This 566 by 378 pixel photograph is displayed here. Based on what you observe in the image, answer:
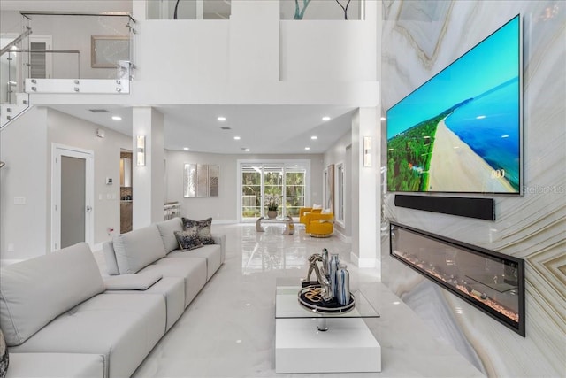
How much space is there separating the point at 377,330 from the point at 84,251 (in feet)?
8.67

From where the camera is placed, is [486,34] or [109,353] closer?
[109,353]

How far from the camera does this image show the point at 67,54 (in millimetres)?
4789

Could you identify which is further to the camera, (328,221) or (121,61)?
(328,221)

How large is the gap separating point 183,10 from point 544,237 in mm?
5410

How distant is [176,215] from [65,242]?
4425 mm

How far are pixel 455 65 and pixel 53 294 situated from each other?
11.0ft

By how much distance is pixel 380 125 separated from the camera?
4035 millimetres

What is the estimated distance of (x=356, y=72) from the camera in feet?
14.5

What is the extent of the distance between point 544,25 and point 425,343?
7.77 ft

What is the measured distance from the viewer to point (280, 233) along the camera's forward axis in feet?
26.5

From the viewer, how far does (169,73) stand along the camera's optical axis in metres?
4.41

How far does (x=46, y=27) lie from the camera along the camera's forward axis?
4.66 meters

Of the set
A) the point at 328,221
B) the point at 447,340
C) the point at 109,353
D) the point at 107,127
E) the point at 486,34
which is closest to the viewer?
the point at 109,353

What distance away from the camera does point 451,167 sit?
2193 millimetres

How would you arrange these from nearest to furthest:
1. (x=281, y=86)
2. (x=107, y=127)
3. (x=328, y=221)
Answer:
(x=281, y=86) → (x=107, y=127) → (x=328, y=221)

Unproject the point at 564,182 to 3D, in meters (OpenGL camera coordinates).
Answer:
(1.45, 0.03, -1.40)

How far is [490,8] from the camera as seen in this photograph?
1.89m

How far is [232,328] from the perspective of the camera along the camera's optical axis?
2.54 m

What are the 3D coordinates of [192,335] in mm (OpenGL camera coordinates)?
(-803, -1300, -2420)

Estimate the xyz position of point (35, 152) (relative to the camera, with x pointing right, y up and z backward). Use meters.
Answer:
(-4.10, 0.60, -4.53)

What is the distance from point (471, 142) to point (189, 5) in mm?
4774

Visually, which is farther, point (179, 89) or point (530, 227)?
point (179, 89)
